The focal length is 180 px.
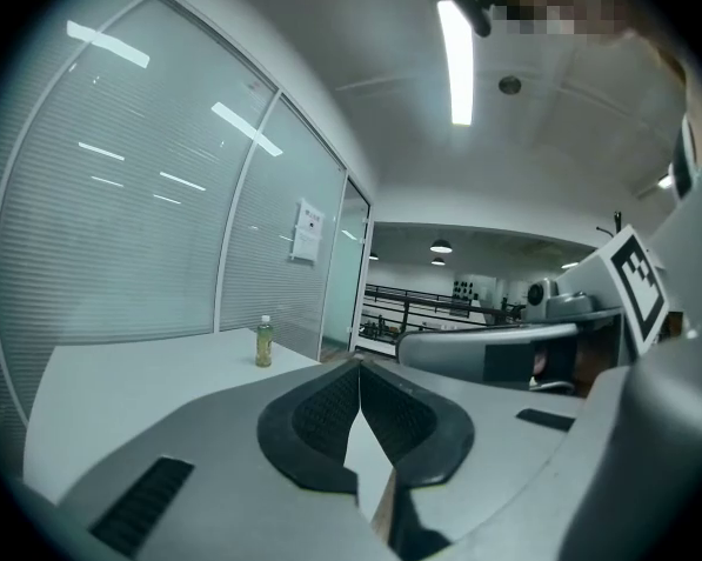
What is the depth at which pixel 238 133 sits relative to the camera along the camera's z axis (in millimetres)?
727

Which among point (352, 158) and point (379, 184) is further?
point (379, 184)

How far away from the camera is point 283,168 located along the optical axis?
1099 millimetres

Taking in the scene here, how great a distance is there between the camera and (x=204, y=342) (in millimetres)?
687

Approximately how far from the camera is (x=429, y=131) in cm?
200.1

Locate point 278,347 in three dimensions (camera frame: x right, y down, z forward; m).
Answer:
(-0.374, 0.345, 0.848)

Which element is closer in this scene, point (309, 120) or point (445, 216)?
point (309, 120)

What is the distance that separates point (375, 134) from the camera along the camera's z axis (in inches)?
88.99

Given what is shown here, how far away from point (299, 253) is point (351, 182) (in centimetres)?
127.5

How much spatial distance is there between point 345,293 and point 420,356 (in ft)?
7.457

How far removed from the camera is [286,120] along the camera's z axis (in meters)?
0.987

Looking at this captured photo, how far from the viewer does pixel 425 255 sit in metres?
4.702

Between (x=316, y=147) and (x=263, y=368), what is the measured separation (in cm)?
169.4

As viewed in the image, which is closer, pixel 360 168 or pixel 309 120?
pixel 309 120

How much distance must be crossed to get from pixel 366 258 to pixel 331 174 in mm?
1403

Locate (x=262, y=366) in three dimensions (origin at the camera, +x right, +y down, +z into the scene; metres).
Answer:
(-0.358, 0.349, 0.642)

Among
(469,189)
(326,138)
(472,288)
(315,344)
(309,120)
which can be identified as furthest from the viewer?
(472,288)

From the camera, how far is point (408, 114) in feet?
5.819

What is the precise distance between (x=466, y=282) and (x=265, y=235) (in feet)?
16.274

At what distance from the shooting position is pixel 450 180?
222.8cm

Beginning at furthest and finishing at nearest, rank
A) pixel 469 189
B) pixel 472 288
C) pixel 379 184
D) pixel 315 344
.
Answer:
pixel 472 288, pixel 379 184, pixel 469 189, pixel 315 344

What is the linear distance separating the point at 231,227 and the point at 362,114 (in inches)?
92.93

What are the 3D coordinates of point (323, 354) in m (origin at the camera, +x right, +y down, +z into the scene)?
(-0.334, 0.915, 2.088)
